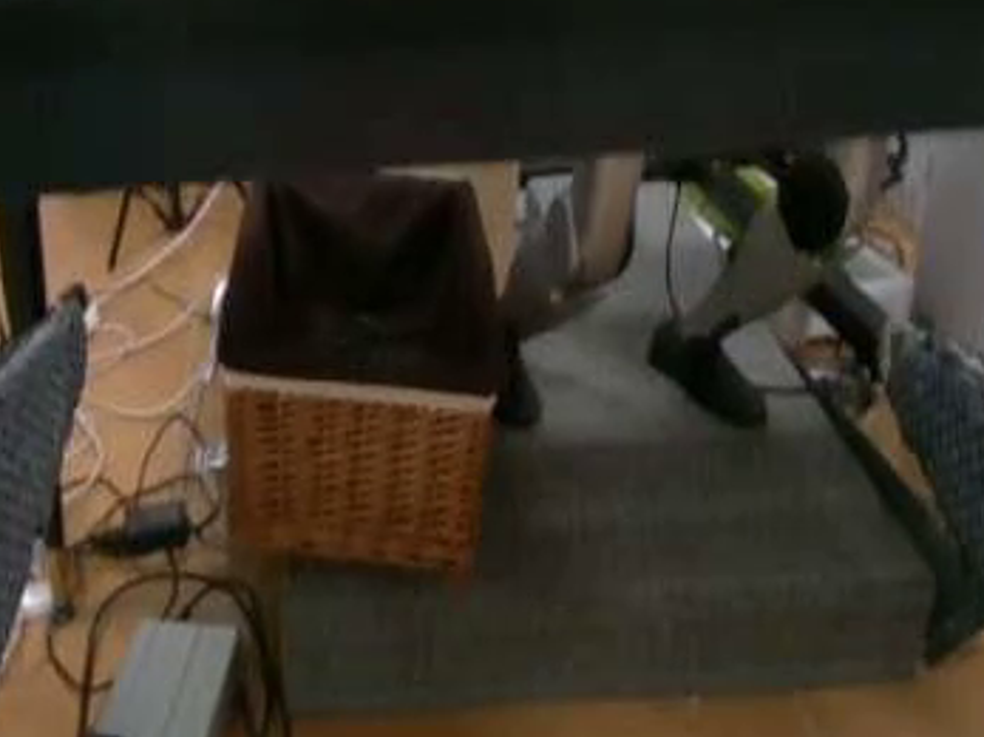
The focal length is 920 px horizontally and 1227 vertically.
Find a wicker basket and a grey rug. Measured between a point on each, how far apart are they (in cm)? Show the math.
Wicker basket: at (350, 471), depth ≈ 104.0 cm
Grey rug: at (670, 551), depth ≈ 110.5 cm
Gap across the image ≈ 39.4 cm
Depth gap = 110.5 - 104.0 = 6.5 cm
Total distance = √(gap across the image² + depth gap²) = √(39.4² + 6.5²) = 39.9 cm
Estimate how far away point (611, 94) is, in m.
0.218
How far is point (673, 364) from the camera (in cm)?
138.4
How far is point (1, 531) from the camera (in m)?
0.092
